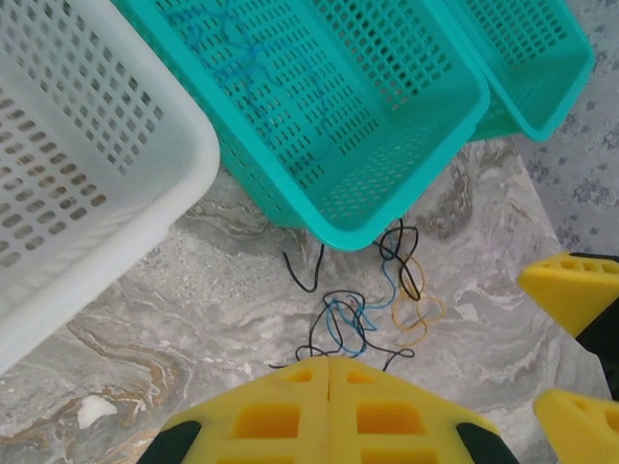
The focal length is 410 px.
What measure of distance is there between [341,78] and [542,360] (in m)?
0.410

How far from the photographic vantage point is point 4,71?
278mm

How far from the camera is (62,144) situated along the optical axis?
11.30 inches

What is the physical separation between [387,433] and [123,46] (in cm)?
23.5

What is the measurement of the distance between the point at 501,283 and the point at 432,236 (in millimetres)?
118

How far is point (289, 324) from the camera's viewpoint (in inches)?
13.55

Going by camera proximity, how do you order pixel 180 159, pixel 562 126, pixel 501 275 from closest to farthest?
pixel 180 159, pixel 501 275, pixel 562 126

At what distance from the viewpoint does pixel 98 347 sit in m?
0.275

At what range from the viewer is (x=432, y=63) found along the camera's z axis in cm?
39.9

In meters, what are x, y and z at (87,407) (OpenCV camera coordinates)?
(-0.141, 0.111, 0.264)

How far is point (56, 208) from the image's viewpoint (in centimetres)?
27.5

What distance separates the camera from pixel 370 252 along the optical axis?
403mm

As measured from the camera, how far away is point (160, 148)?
0.824 ft

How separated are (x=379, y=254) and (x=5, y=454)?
1.028ft

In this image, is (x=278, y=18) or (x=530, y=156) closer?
(x=278, y=18)

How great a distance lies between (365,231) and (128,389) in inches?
7.50

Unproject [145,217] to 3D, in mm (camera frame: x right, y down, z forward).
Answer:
(-81, -7, 206)

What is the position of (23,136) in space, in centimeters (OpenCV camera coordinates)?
(-19.1, -6.4, 27.7)

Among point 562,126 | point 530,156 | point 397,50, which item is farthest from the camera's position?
point 530,156

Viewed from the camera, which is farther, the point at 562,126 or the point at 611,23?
the point at 562,126

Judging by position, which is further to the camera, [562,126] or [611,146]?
[562,126]

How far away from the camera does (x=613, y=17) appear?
1.654 feet

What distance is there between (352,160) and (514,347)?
0.291 m
